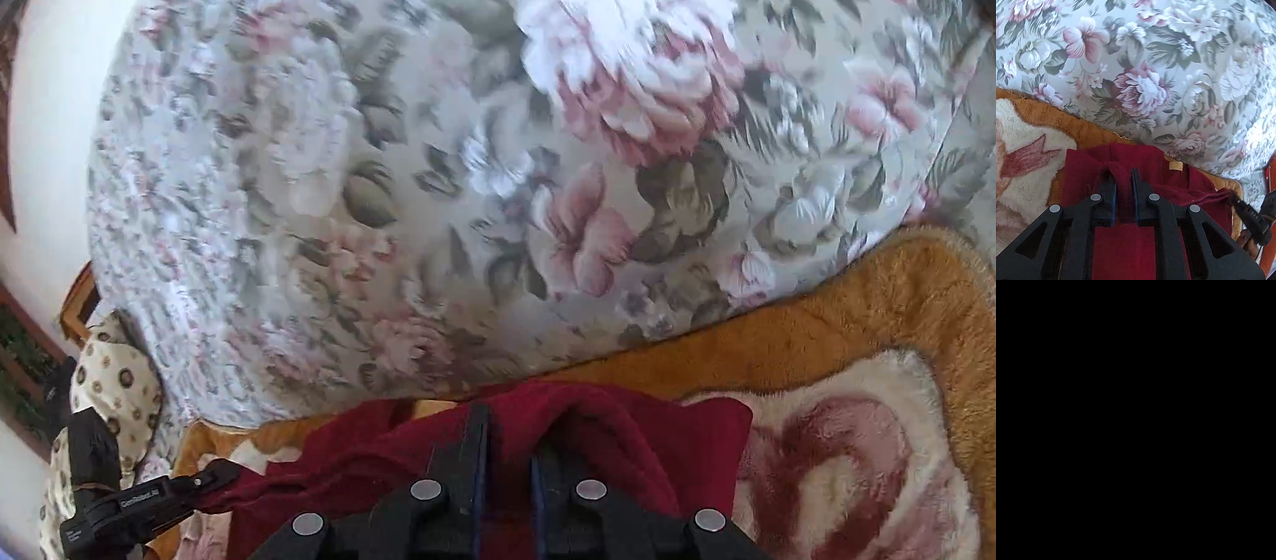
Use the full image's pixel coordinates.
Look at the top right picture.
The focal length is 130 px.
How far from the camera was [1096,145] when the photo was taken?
202mm

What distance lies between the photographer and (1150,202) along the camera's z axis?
0.074 meters

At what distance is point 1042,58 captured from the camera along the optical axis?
0.126 m

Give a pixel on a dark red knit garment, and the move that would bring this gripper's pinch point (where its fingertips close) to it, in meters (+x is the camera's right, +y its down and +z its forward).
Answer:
(1154, 172), offset (0.042, 0.018, 0.085)

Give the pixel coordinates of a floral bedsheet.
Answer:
(1143, 71)

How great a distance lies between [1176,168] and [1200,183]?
3.47 inches

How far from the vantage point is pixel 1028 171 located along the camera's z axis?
123 mm

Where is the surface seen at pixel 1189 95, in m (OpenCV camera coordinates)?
(0.086, -0.070, 0.192)

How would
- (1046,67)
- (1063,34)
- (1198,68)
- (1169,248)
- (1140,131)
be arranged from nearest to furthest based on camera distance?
(1169,248)
(1063,34)
(1046,67)
(1198,68)
(1140,131)

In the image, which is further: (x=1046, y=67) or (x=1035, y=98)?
(x=1035, y=98)

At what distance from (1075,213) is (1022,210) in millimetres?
113

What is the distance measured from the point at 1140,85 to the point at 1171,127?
0.307 feet

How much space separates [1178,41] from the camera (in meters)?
0.145

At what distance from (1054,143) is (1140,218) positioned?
0.160 metres

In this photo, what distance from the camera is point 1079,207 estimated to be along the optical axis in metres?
0.065

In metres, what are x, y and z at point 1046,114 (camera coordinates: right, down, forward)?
(-0.135, -0.040, 0.167)

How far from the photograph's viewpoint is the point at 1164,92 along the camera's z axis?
18.3cm

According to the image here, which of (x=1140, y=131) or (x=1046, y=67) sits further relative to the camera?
(x=1140, y=131)

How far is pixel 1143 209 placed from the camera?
7.2 centimetres
